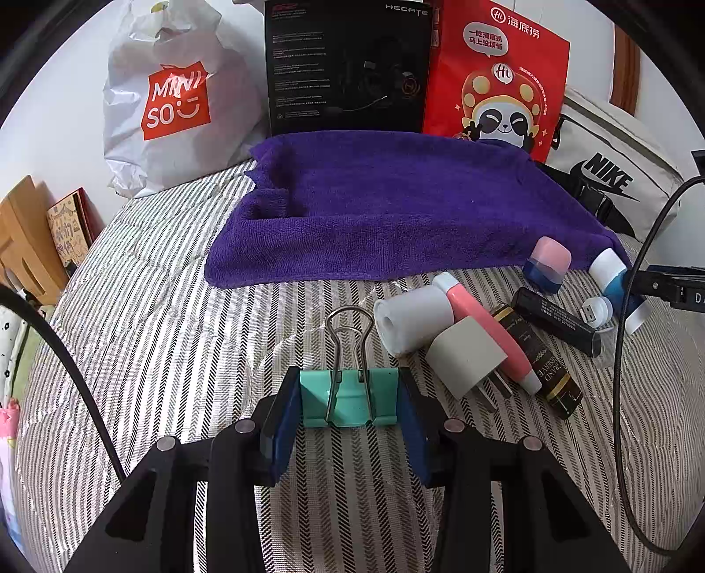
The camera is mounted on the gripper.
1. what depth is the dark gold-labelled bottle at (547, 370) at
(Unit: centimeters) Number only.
11
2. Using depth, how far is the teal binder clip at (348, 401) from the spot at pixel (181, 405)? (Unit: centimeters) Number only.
9
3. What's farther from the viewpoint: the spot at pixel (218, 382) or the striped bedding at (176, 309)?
striped bedding at (176, 309)
